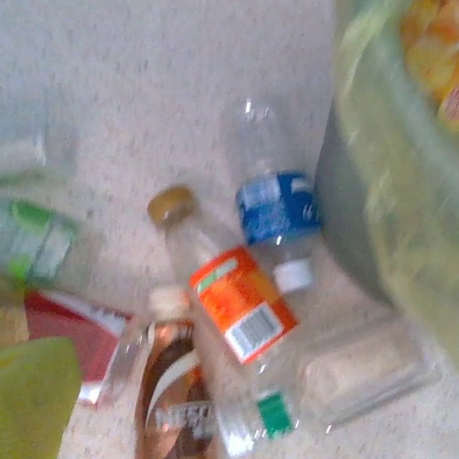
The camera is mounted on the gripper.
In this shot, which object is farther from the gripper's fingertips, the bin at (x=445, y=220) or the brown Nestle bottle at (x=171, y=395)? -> brown Nestle bottle
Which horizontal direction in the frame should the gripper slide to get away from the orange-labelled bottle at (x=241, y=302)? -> right
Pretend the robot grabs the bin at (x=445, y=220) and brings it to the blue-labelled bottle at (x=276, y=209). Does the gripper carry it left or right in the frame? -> left
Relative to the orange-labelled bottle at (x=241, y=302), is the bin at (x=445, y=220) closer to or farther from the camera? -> closer
